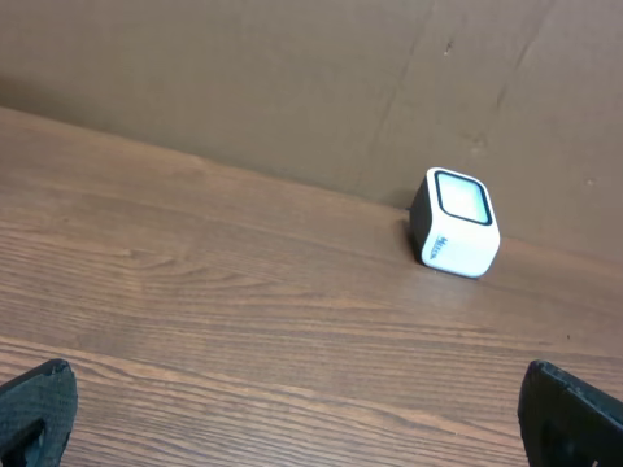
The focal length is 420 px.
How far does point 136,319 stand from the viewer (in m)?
0.314

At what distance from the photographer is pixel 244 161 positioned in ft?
2.046

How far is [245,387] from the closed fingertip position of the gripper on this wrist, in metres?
0.216

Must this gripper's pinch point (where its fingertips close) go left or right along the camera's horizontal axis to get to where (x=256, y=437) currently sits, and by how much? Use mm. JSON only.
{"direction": "left", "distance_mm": 29}

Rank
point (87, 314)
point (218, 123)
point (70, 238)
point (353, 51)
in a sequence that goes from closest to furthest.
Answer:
point (87, 314), point (70, 238), point (353, 51), point (218, 123)

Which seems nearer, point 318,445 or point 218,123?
point 318,445

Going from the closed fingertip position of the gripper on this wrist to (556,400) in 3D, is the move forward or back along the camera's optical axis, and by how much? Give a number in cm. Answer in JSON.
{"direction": "back", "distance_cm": 1.7}

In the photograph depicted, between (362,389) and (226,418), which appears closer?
(226,418)

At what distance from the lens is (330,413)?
0.981 ft

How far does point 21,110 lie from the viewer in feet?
1.883

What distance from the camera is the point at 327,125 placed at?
0.602 m

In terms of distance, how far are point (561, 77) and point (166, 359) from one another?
0.608m

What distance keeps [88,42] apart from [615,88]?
28.09 inches

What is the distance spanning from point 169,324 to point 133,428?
8.9 centimetres

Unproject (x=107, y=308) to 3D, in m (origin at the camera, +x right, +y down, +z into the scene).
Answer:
(-0.157, 0.057, 0.314)

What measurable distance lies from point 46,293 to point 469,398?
34.7cm

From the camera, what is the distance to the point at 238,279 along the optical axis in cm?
39.3

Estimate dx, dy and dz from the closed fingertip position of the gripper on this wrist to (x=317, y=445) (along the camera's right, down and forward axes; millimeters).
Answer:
(9, 104, 179)

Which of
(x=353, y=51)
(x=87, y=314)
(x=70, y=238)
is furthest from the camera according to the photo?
(x=353, y=51)

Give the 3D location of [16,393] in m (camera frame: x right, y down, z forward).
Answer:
(-0.054, 0.029, 0.074)

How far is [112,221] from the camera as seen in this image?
0.409m

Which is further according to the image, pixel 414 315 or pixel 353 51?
pixel 353 51

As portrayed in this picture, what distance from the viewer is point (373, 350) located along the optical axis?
367 mm

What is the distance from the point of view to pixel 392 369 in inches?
14.02

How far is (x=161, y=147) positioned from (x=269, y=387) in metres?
0.431

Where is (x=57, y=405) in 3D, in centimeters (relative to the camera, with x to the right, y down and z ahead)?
(-5.4, 3.6, 8.6)

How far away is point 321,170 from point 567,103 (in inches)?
14.01
